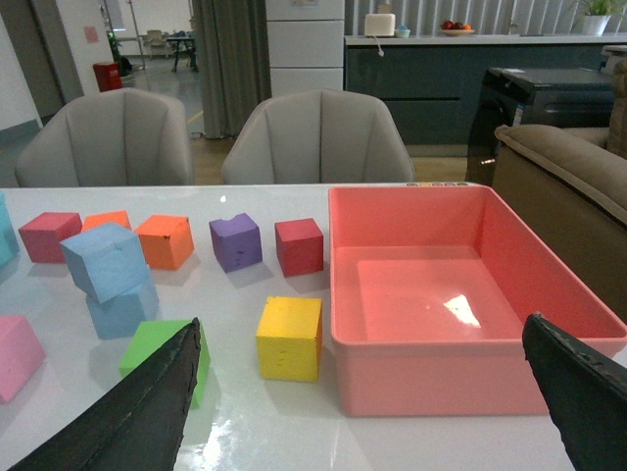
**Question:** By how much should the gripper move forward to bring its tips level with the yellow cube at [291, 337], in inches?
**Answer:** 8.0 in.

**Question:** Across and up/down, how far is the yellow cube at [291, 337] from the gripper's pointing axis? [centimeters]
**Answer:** Left: 3.1 cm, down: 20.0 cm.

